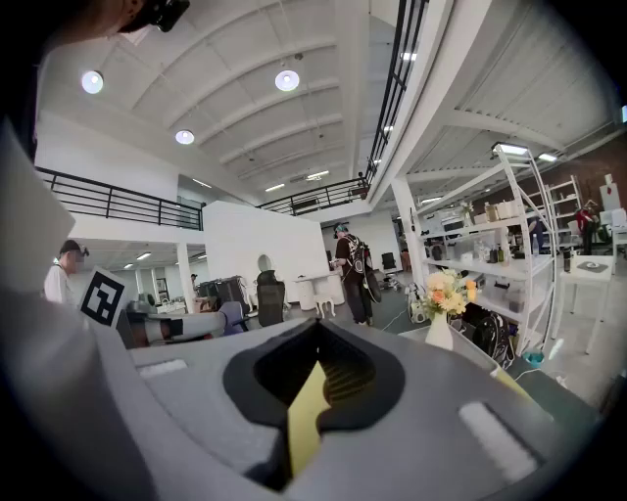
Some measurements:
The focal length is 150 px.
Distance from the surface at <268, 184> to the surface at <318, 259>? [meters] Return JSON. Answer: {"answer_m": 5.77}
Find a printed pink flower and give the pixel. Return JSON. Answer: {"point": null}
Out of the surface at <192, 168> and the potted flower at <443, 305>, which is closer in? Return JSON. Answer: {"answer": "potted flower at <443, 305>"}
